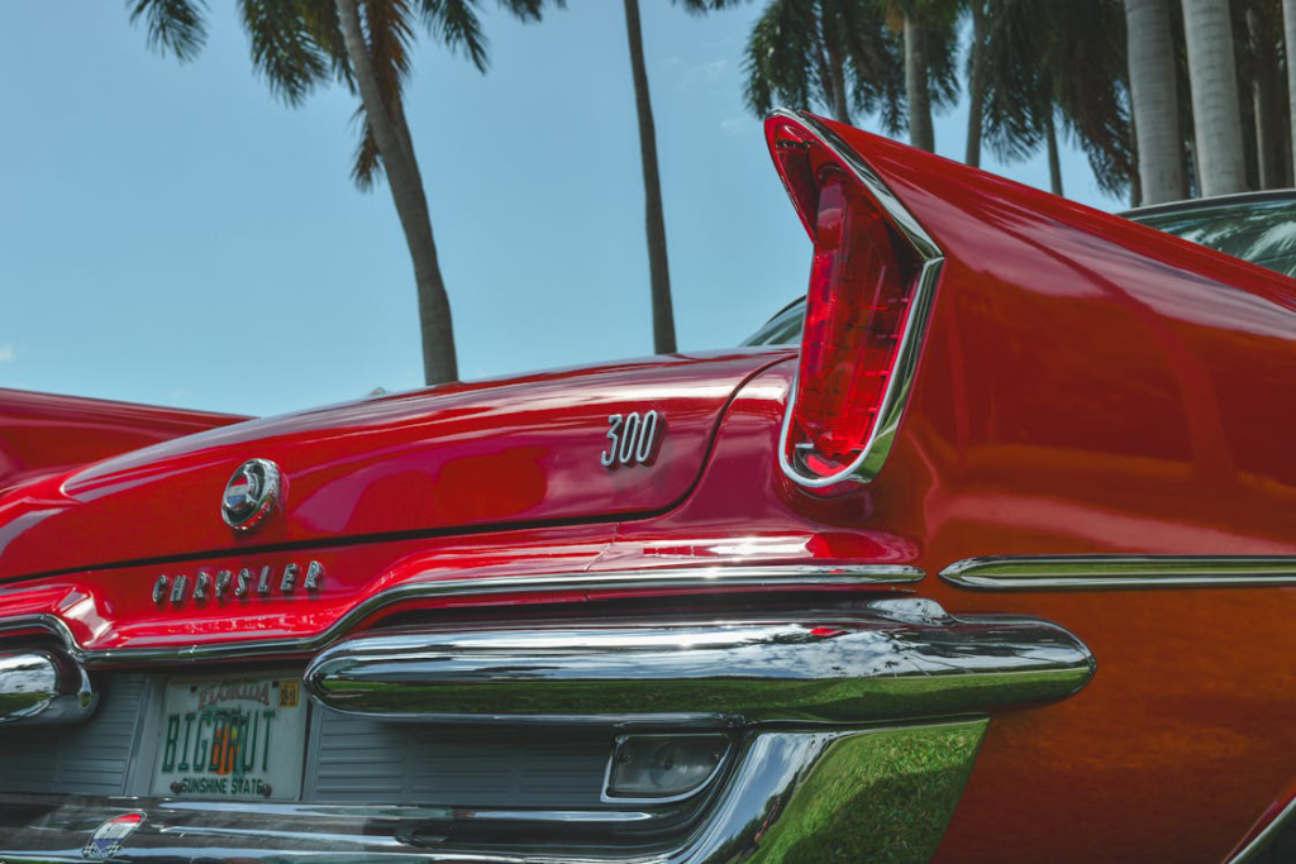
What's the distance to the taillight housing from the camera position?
about 2.1 m
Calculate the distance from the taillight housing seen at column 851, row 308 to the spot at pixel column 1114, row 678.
about 0.5 m
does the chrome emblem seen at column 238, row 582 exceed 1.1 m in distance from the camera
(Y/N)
Y
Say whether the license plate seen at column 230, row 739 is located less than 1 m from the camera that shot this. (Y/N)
N
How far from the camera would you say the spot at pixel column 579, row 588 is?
about 2.0 m
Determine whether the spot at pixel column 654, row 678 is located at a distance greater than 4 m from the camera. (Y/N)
N
